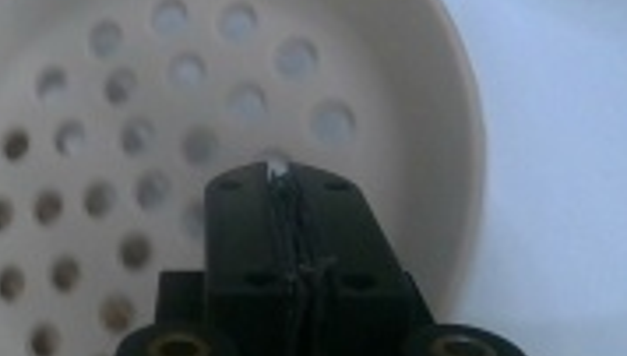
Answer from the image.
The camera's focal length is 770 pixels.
> Depth reading at the spoon at pixel (139, 111)?
a: 11.9cm
b: 2.5cm
c: 26.1cm
d: 5.4cm
a
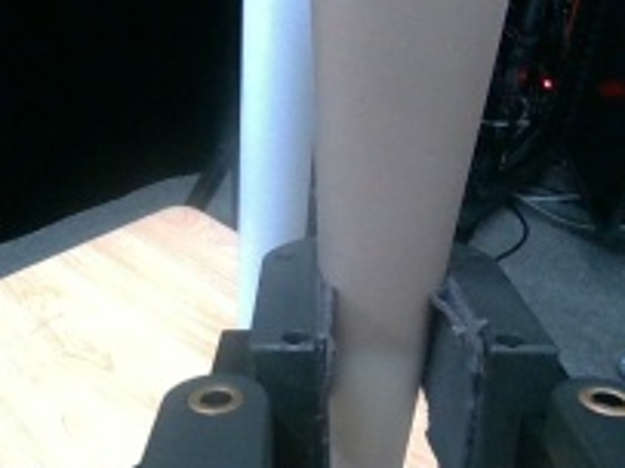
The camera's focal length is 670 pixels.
> Depth reading at the handle at pixel (392, 207)?
a: 7.9cm
b: 3.4cm
c: 5.2cm
a
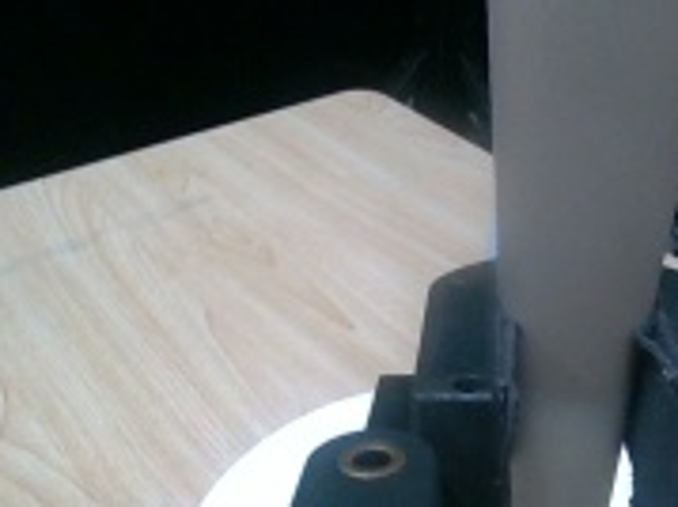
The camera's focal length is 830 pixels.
> Depth reading at the spot at (126, 47)?
a: 86.6cm
b: 55.5cm
c: 135.2cm
d: 35.5cm
c
